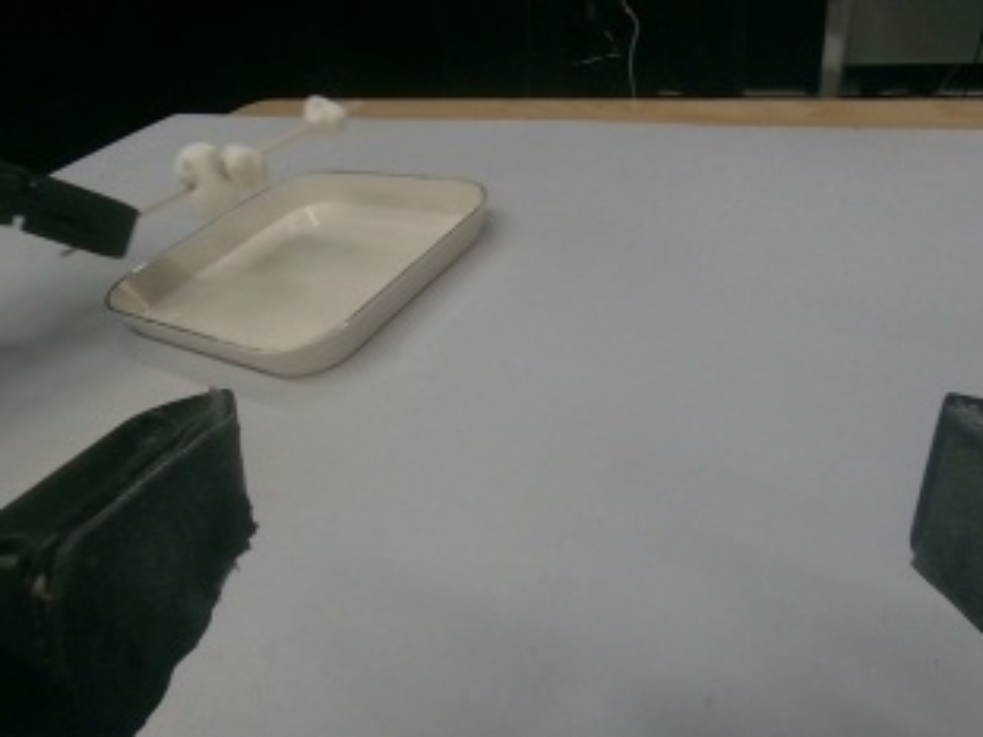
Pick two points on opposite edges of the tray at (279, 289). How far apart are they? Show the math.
Actual span: about 15.6 cm
Edges: (186, 347), (456, 181)
Span in pixels = sqrt((456 - 186)^2 + (347 - 181)^2) = 317 px
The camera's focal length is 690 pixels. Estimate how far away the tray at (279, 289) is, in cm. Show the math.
Distance from the camera = focal length * actual span / span in pixels = 690 * 15.6 / 317 = 34.0 cm
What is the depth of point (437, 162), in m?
0.432
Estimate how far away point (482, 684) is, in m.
0.163
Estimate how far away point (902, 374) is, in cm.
21.6
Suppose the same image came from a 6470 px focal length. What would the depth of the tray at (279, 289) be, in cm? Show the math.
Distance from the camera = focal length * actual span / span in pixels = 6470 * 15.6 / 317 = 318.4 cm
